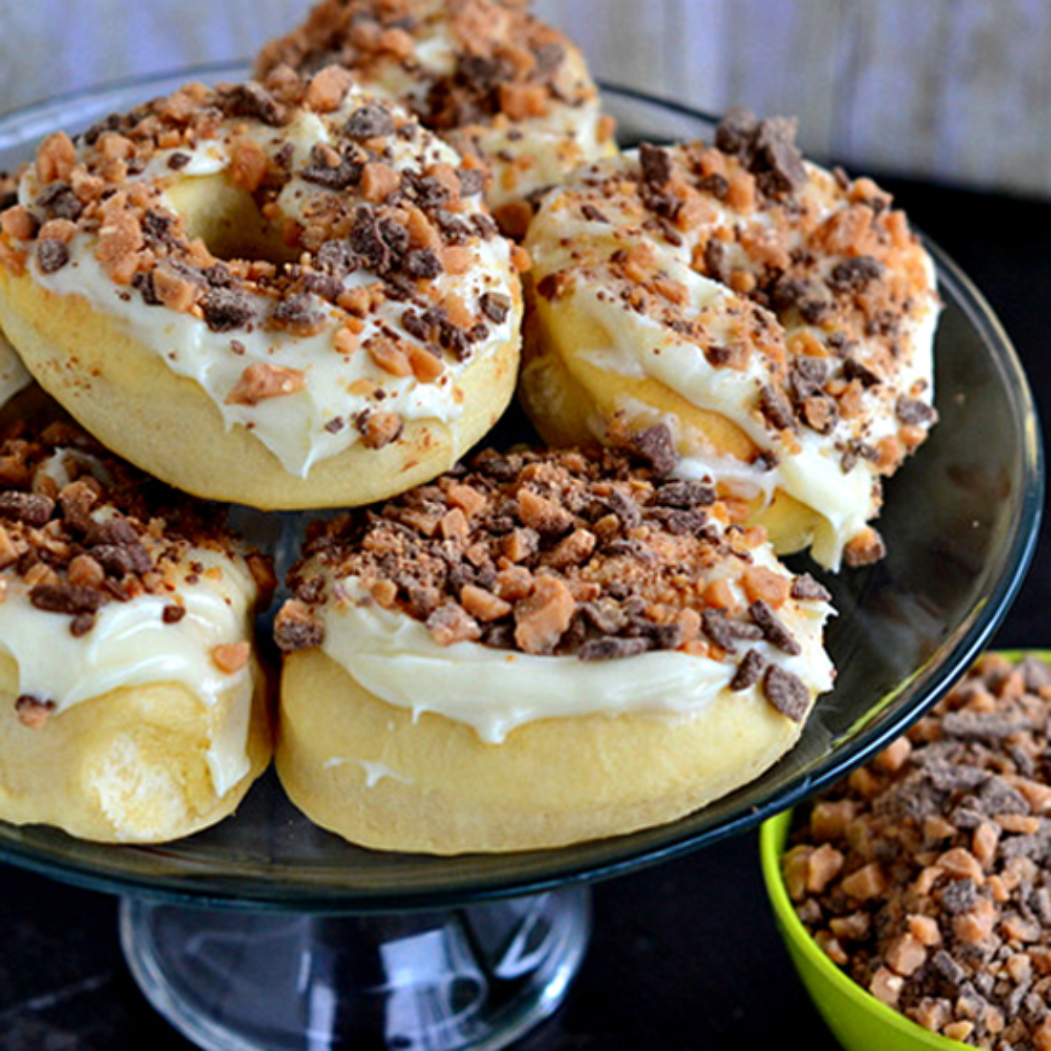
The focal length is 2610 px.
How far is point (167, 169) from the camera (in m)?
0.404
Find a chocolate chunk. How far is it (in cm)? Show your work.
Location: (981, 727)
Edge pixels: (943, 725), (1029, 727)
Size in pixels = √((1029 − 943)² + (727 − 725)²) = 86 px
True size ≈ 1.5 cm
Depth = focal length × true size / size in pixels = 2610 × 1.5 / 86 = 45.5 cm
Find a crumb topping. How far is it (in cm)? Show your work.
Location: (562, 566)
Edge pixels: (306, 543), (826, 593)
Size in pixels = √((826 − 306)² + (593 − 543)²) = 522 px
True size ≈ 7.8 cm
Depth = focal length × true size / size in pixels = 2610 × 7.8 / 522 = 39.0 cm
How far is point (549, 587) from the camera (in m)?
0.376
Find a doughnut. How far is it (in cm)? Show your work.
Location: (539, 656)
Edge pixels: (283, 694), (826, 614)
Size in pixels = √((826 − 283)² + (694 − 614)²) = 549 px
True size ≈ 8.0 cm
Depth = focal length × true size / size in pixels = 2610 × 8.0 / 549 = 38.0 cm
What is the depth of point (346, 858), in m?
0.384
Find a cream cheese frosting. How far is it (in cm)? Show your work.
Location: (536, 679)
Edge pixels: (325, 652), (830, 683)
Size in pixels = √((830 − 325)² + (683 − 652)²) = 506 px
True size ≈ 7.2 cm
Depth = focal length × true size / size in pixels = 2610 × 7.2 / 506 = 37.1 cm
